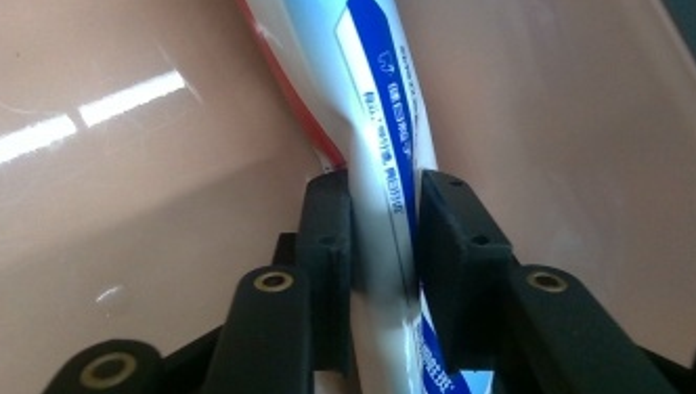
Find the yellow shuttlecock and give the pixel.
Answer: The camera can't see the yellow shuttlecock from here.
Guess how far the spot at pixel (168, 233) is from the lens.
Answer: From the lens, the spot at pixel (168, 233) is about 11.2 cm away.
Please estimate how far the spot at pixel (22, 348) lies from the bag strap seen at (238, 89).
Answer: I can't tell, because I don't see any bag strap.
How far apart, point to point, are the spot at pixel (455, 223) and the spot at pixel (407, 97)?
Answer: The direct distance between the spot at pixel (455, 223) and the spot at pixel (407, 97) works out to 2.9 cm.
